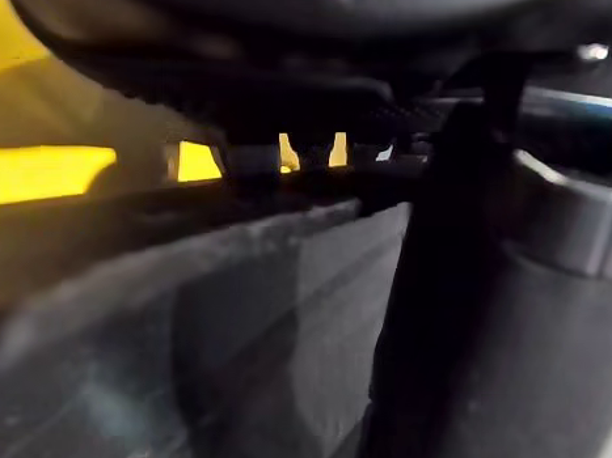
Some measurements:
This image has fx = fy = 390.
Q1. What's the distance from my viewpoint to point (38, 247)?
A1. approximately 5.7 centimeters

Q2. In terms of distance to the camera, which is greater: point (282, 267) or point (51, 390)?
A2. point (282, 267)

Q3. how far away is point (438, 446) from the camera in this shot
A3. approximately 5.9 centimeters

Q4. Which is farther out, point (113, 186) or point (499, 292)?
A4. point (113, 186)

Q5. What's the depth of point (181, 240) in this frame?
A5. approximately 5.8 centimeters

